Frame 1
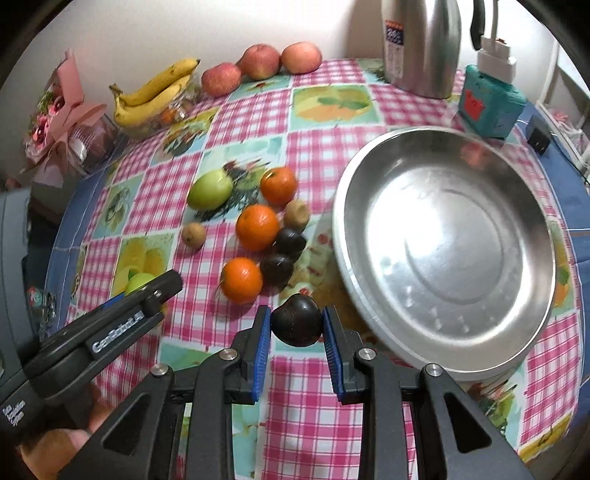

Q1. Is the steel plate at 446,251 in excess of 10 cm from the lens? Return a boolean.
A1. true

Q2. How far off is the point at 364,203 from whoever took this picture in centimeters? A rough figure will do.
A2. 19

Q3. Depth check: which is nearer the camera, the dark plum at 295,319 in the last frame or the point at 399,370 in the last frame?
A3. point at 399,370 in the last frame

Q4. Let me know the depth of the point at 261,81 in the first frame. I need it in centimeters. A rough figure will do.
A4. 34

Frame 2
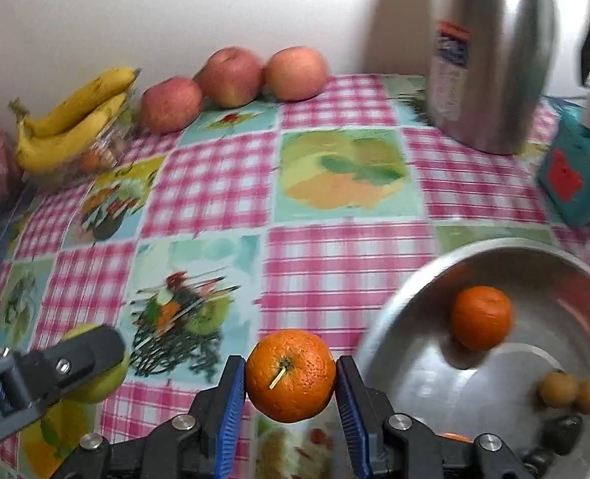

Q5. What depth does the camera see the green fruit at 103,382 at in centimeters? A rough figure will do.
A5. 10

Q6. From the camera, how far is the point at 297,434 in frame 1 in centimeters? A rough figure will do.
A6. 14

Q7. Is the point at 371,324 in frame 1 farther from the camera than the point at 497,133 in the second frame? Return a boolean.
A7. false

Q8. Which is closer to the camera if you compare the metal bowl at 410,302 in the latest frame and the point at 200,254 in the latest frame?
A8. metal bowl at 410,302 in the latest frame

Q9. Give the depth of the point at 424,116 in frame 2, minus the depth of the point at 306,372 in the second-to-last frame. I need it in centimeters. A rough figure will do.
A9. 14

